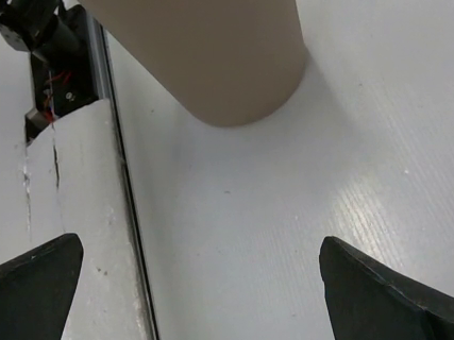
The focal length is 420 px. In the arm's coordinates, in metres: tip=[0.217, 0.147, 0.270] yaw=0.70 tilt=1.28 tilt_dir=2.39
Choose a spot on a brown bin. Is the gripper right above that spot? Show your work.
Brown bin: pixel (203, 10)
Where the gripper would land: (310, 316)
Error right in the image: about -0.035 m
Error up in the image: about 0.199 m
Image right, in the arm's axes = (cos(yaw), sin(yaw)) = (cos(0.70), sin(0.70)) = (0.765, 0.644)
Image up, in the arm's axes = (-sin(yaw), cos(yaw)) = (-0.644, 0.765)
Move = error right * image right + error up * image up = -0.035 * (0.765, 0.644) + 0.199 * (-0.644, 0.765) = (-0.155, 0.130) m
Goal = tip + move = (0.217, 0.147) + (-0.155, 0.130) = (0.062, 0.277) m
Length of the move = sqrt((-0.155)^2 + 0.130^2) = 0.202 m
Lined up (within 0.02 m)? 0.202 >= 0.02, so no
